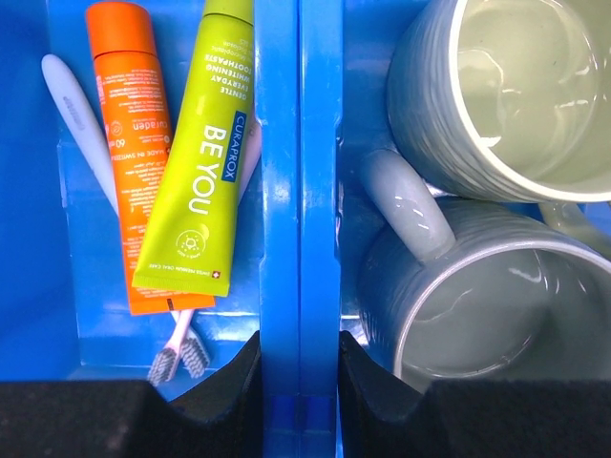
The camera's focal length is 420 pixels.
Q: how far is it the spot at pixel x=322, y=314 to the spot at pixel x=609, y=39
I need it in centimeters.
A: Around 16.3 cm, point to point.
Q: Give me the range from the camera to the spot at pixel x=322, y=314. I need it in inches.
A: The depth is 4.4 in.
